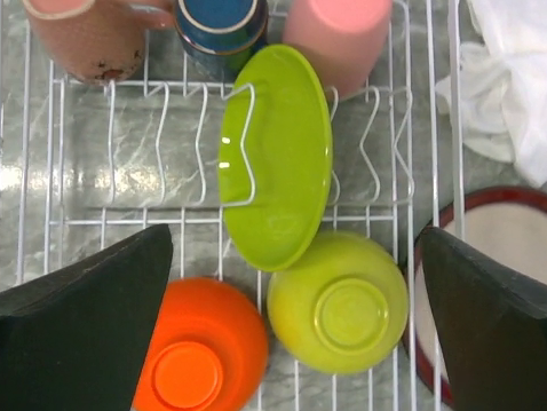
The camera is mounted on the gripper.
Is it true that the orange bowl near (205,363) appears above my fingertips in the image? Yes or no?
No.
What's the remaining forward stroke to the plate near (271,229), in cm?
Along the gripper's pointing direction, the plate near (271,229) lies ahead of the fingertips by 8.9 cm.
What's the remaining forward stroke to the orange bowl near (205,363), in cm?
Along the gripper's pointing direction, the orange bowl near (205,363) lies ahead of the fingertips by 1.5 cm.
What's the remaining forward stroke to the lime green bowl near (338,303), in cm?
Along the gripper's pointing direction, the lime green bowl near (338,303) lies ahead of the fingertips by 5.0 cm.
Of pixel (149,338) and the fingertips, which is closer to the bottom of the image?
Pixel (149,338) is closer to the bottom edge than the fingertips.
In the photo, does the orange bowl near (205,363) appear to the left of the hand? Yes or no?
yes
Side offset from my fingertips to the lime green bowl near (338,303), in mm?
The off-center distance of the lime green bowl near (338,303) from the gripper centerline is 24 mm to the right.
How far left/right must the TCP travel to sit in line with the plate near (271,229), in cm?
I need to move sideways to line up with the plate near (271,229), and the move is 2.1 cm to the left.
